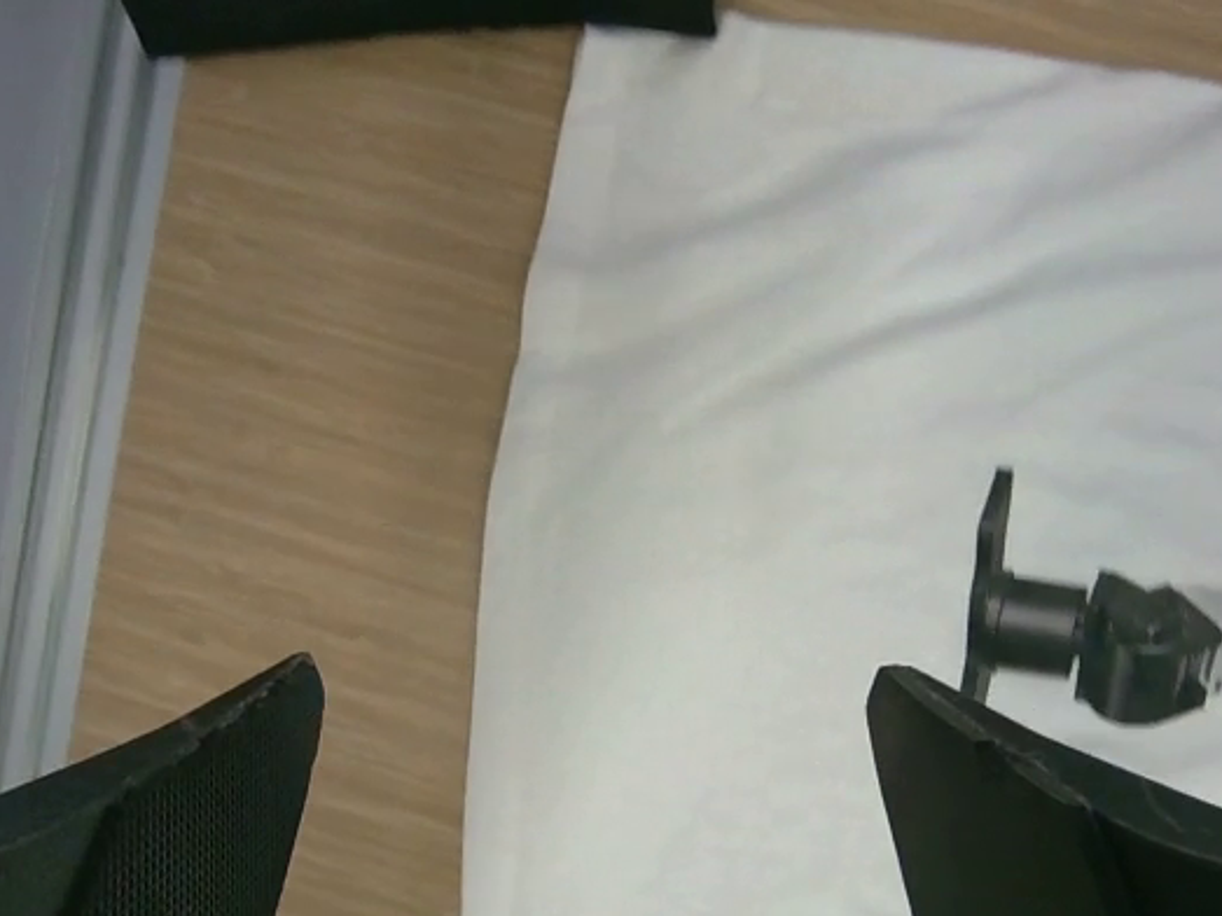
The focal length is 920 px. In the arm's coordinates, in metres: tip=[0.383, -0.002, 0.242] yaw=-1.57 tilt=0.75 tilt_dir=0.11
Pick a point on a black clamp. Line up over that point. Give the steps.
Black clamp: at (1143, 643)
Going straight down, the gripper lands at: (664, 535)
Offset right in the image ≈ 0.191 m
Offset up in the image ≈ -0.041 m
Image right, in the arm's axes = (cos(yaw), sin(yaw)) = (cos(-1.57), sin(-1.57)) = (0.001, -1.000)
Image up, in the arm's axes = (-sin(yaw), cos(yaw)) = (1.000, 0.001)
Move = offset right × image right + offset up × image up = 0.191 × (0.001, -1.000) + (-0.041) × (1.000, 0.001) = (-0.041, -0.191) m
Target = tip + move = (0.383, -0.002) + (-0.041, -0.191) = (0.342, -0.193) m
Length of the move = √((-0.041)² + (-0.191)²) = 0.195 m
Lined up to begin with (within 0.02 m)? 0.195 ≥ 0.02, so no
